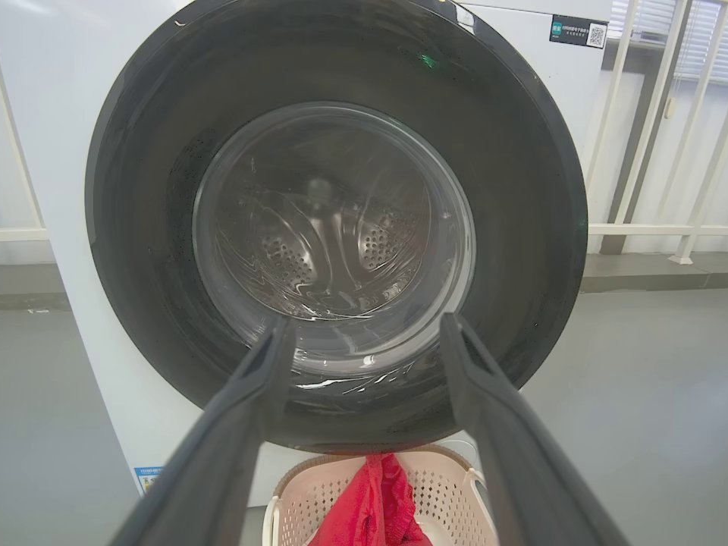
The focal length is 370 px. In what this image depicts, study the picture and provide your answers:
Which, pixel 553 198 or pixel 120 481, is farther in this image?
pixel 120 481

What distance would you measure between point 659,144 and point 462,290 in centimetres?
153.0

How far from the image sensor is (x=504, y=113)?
0.31 meters

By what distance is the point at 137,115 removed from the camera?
314mm

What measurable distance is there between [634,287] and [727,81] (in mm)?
830

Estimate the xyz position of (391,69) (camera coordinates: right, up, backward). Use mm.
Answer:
(24, 174, -311)

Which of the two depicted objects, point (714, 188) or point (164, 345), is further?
point (714, 188)

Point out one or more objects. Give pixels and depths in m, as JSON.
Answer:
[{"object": "clothes", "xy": [371, 508], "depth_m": 0.452}, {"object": "basket", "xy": [443, 475], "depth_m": 0.561}, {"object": "steel drum", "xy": [329, 236], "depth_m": 0.445}]

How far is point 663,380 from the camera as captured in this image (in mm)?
911

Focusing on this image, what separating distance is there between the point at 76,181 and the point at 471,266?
0.41 meters

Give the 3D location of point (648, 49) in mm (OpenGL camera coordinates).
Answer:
(1018, 799, -1247)

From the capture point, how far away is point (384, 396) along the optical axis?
0.45m

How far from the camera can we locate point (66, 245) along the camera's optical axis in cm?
37.9

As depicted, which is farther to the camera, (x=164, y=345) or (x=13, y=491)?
(x=13, y=491)

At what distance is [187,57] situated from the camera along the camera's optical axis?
29.3 cm

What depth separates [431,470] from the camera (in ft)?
1.86

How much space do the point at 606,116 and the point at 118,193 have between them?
1558 mm

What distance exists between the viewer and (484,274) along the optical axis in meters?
0.40
